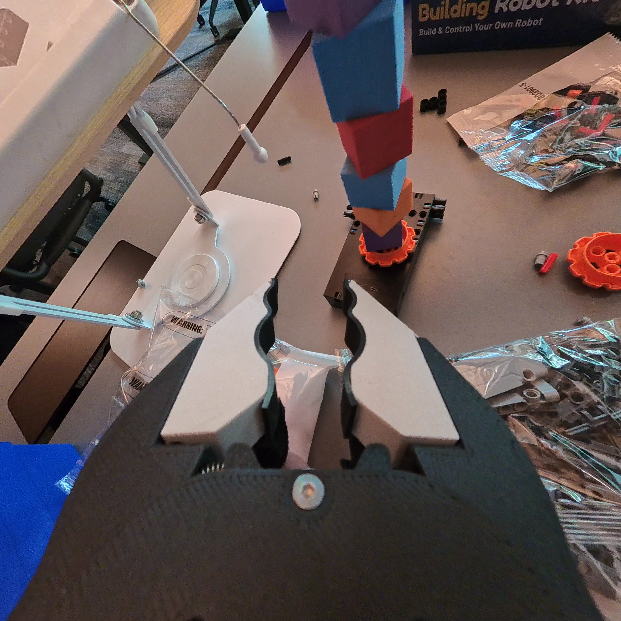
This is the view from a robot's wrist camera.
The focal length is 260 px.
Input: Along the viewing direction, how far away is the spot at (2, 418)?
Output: Around 0.326 m
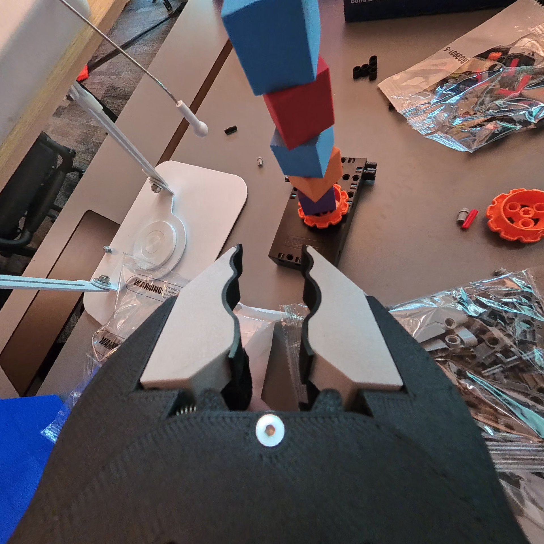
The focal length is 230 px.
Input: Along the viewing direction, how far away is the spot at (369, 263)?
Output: Around 0.194 m
